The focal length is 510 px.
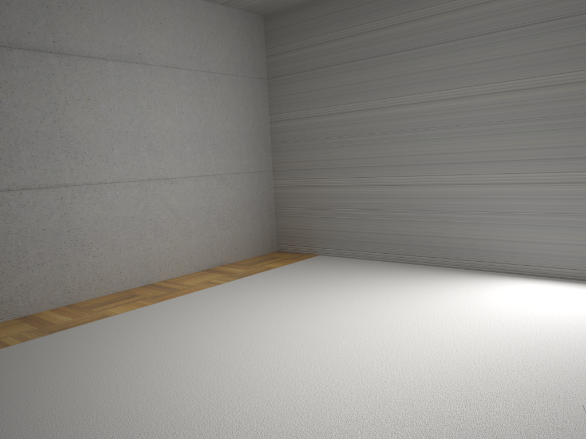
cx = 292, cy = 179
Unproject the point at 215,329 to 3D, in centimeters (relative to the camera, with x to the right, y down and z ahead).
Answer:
(-57, 110, 371)

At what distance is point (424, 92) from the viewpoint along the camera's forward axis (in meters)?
5.29

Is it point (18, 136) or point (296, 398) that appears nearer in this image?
point (296, 398)

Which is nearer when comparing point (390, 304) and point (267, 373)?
point (267, 373)

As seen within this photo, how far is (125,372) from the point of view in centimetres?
301

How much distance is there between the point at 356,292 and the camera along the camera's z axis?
450 cm

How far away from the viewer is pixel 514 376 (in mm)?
2663

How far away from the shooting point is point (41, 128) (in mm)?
4498

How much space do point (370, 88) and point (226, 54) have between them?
71.9 inches

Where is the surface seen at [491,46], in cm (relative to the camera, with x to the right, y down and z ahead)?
(189, -127, 482)

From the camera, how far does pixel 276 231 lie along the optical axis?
22.3ft

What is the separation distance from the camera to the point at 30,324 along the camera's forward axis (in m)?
4.11

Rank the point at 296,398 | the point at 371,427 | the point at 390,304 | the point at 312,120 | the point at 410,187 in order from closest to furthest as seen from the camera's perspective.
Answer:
the point at 371,427
the point at 296,398
the point at 390,304
the point at 410,187
the point at 312,120

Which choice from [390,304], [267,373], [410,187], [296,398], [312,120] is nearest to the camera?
[296,398]

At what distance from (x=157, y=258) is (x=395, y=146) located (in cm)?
284

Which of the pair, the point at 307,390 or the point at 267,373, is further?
the point at 267,373

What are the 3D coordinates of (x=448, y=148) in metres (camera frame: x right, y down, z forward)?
(1.59, -0.31, 5.16)

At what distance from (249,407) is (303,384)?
0.35m

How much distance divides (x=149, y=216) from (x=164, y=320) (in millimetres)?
1589

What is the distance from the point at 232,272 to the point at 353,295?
170cm

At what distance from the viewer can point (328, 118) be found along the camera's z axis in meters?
6.12

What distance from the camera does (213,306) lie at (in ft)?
14.2

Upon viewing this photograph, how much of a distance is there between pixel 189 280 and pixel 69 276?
1203 mm
